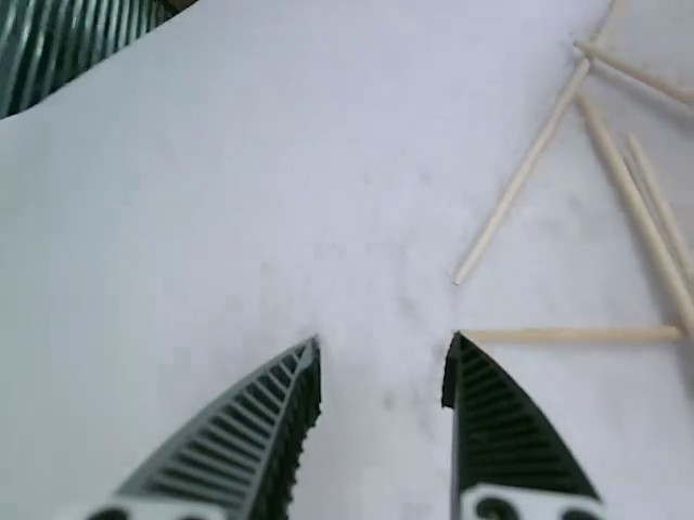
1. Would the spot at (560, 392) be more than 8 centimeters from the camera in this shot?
Yes
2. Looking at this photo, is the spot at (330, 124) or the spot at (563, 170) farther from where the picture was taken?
The spot at (330, 124)
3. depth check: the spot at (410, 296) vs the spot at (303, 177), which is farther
The spot at (303, 177)
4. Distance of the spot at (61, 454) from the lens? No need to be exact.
30 centimeters
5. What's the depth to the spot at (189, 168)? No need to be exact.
32 centimeters
